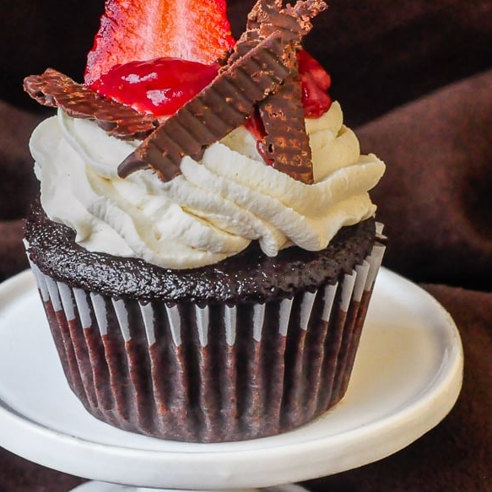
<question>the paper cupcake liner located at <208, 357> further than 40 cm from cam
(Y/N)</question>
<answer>N</answer>
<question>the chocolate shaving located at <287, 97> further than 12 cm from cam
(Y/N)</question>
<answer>Y</answer>
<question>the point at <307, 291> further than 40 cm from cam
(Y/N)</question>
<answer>N</answer>
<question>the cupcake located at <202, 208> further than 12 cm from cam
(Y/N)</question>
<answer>Y</answer>
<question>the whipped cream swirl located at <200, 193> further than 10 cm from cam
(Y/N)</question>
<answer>Y</answer>
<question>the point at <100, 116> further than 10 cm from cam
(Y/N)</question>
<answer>Y</answer>
